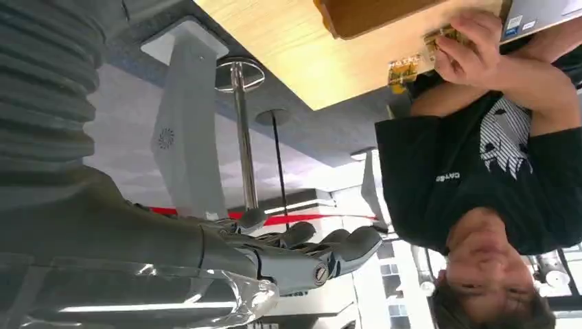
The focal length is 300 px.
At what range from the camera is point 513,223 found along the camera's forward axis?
2.052 feet

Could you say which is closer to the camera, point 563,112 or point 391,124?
point 563,112

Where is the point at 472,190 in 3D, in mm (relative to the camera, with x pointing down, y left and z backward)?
(54, -404, -659)

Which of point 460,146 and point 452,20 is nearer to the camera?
point 452,20

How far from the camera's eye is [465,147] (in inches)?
26.88

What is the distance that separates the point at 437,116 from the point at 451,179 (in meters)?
0.165

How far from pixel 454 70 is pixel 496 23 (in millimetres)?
84

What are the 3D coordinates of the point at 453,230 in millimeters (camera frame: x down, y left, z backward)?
(146, -365, -666)

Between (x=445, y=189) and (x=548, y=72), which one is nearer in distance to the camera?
(x=548, y=72)

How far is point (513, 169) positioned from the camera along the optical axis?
2.061 feet

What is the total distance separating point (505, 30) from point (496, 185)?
0.333 meters

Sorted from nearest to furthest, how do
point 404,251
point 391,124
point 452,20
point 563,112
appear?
point 452,20, point 563,112, point 391,124, point 404,251

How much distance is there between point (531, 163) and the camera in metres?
0.619

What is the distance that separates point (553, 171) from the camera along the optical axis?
0.584m

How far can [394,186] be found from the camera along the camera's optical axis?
2.491ft

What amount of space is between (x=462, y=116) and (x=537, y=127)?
14.8 cm

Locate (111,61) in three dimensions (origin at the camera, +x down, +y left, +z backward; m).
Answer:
(-0.508, 0.872, -1.424)

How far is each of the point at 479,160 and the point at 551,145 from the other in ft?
0.410

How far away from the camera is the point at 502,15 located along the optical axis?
1.431 feet

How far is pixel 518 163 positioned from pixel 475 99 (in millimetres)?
175

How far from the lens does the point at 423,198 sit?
719 millimetres

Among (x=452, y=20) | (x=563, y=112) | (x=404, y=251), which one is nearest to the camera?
(x=452, y=20)

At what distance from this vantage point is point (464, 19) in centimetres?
39.9
